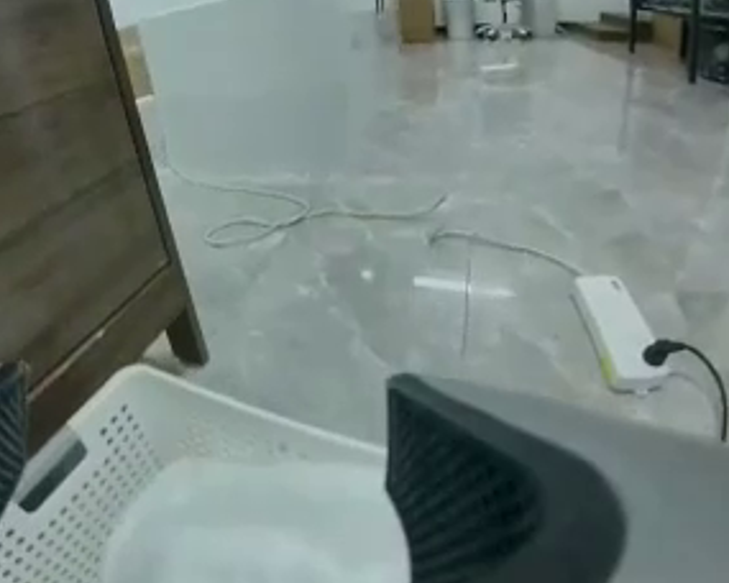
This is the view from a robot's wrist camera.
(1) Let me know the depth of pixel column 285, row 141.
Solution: It's about 1.130 metres away.
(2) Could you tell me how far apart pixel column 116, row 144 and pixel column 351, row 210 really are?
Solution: About 0.694 metres, straight-line.
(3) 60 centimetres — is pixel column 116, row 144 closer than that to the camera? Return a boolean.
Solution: True
